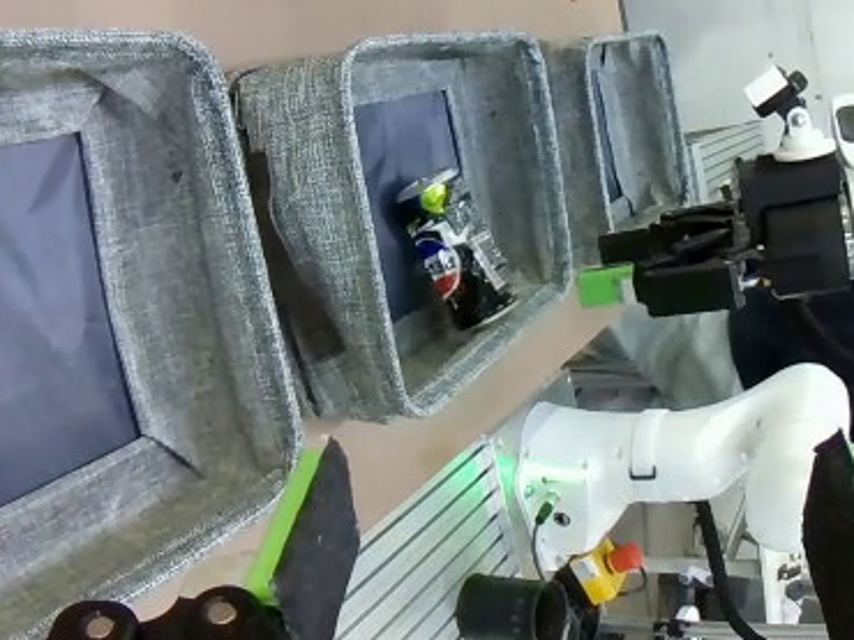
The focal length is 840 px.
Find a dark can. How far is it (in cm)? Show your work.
Position in the image: (462, 259)
Opposite edges: (421, 178), (490, 317)
Size in the image = sqrt((490 - 421)**2 + (317 - 178)**2) = 155 px
Physical size ~ 11.1 cm
Depth = focal length * physical size / size in the image = 840 * 11.1 / 155 = 60.2 cm
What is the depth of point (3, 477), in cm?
31.3
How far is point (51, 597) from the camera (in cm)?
29.7
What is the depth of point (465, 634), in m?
0.889
